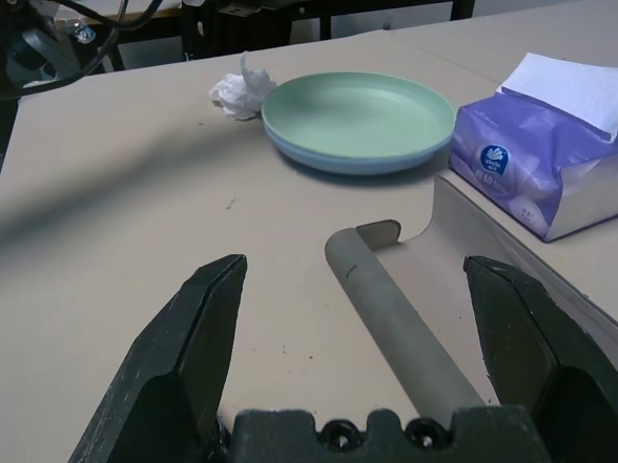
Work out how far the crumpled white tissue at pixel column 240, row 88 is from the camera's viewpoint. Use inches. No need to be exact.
18

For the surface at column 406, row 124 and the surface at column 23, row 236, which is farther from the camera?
surface at column 406, row 124

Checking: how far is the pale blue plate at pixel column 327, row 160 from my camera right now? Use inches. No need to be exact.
13

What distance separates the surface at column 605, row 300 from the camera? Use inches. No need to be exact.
10

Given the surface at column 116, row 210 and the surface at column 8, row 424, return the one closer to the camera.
surface at column 8, row 424

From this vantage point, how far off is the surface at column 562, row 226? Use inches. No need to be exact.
11

